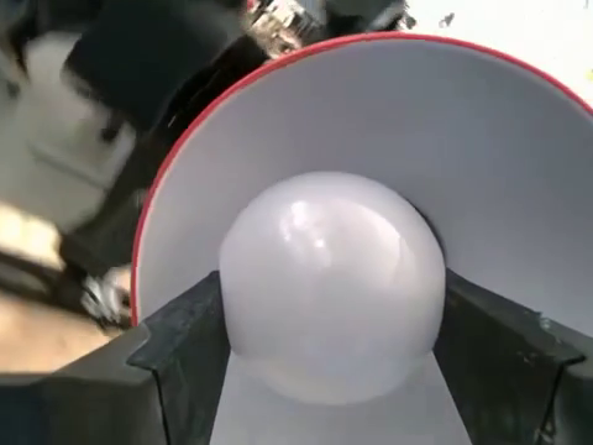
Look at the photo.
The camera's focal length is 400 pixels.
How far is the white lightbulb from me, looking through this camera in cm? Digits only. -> 9.1
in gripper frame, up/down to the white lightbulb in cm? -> up by 1.4
